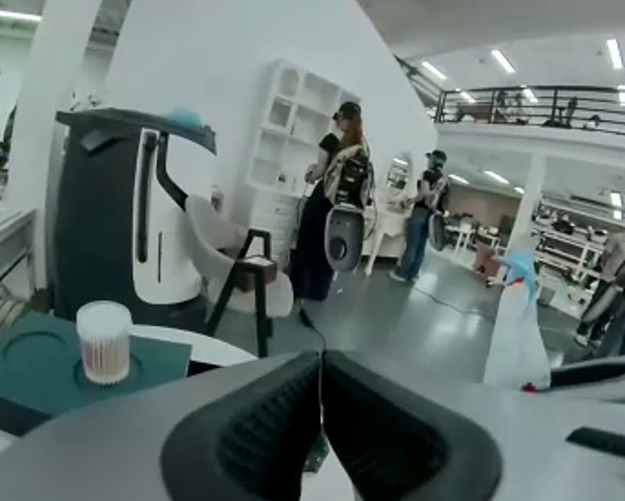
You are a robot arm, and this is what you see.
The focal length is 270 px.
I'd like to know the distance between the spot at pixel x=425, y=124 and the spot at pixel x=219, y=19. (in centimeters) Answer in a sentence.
A string stretched from the spot at pixel x=425, y=124 to the spot at pixel x=219, y=19 would measure 325.7 cm.
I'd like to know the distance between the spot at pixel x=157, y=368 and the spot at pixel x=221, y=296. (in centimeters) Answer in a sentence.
A string stretched from the spot at pixel x=157, y=368 to the spot at pixel x=221, y=296 would measure 76.2 cm.
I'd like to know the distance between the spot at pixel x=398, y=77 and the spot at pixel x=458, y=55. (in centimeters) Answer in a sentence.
A string stretched from the spot at pixel x=398, y=77 to the spot at pixel x=458, y=55 would measure 384.3 cm.
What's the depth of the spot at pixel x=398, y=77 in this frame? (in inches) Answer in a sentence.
The spot at pixel x=398, y=77 lies at roughly 129.4 in from the camera.
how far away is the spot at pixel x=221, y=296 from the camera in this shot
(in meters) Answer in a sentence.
From where the picture was taken, the spot at pixel x=221, y=296 is about 1.052 m away.
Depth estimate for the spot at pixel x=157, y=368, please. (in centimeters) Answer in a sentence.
Seen from the camera, the spot at pixel x=157, y=368 lies at a depth of 30.8 cm.
